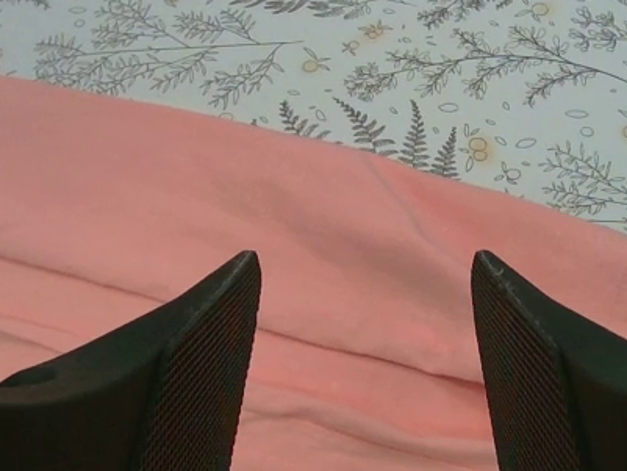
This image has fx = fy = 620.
The distance between the lens and the spot at (355, 50) is 13.5 inches.
Looking through the camera, the spot at (135, 340) is about 3.7 inches away.
By my estimate, the spot at (551, 115) is 12.1 inches from the camera.
